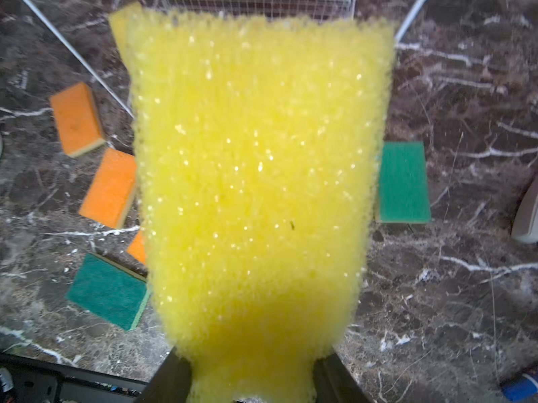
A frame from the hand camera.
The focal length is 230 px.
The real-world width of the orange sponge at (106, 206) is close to 7.5 cm.
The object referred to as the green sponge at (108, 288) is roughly 12.1 cm long.
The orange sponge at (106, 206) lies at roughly 37.0 cm from the camera.
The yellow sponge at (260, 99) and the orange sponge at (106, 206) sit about 39.6 cm from each other.
